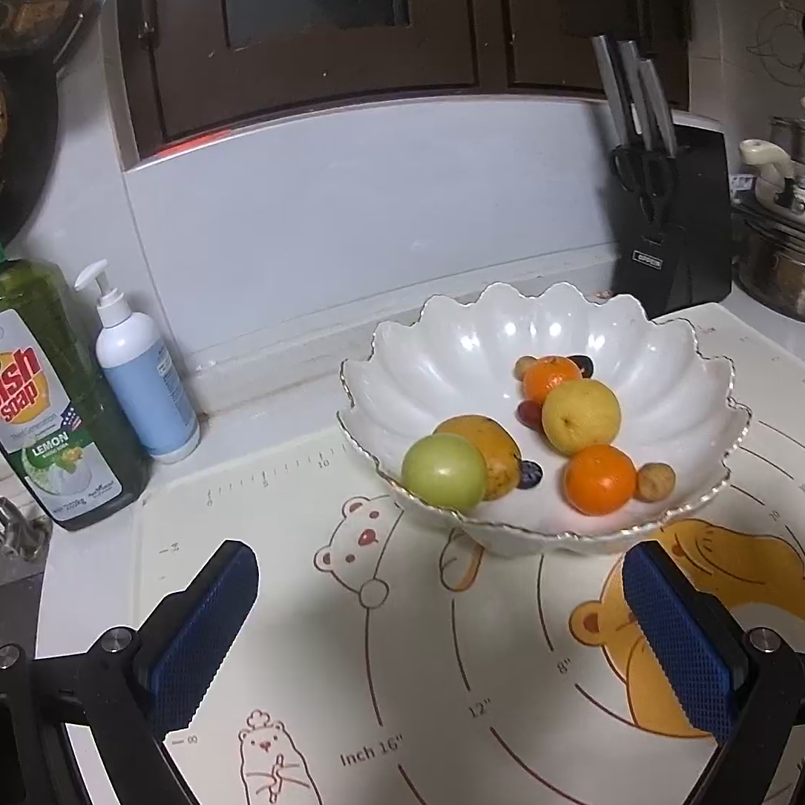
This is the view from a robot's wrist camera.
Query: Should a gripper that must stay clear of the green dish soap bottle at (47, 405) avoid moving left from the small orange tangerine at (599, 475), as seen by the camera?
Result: yes
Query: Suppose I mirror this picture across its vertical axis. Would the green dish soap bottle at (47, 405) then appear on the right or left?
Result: right
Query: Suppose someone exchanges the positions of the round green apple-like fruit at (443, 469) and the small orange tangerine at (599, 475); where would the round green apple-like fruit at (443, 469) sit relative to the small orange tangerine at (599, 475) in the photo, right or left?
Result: right
